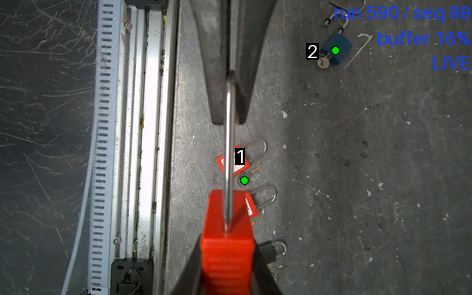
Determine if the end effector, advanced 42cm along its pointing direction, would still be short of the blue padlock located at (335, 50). no
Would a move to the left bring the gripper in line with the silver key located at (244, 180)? no
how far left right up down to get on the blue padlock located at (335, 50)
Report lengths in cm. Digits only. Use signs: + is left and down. [-18.5, -9.9]
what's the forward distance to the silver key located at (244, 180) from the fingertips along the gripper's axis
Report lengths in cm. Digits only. 17.4
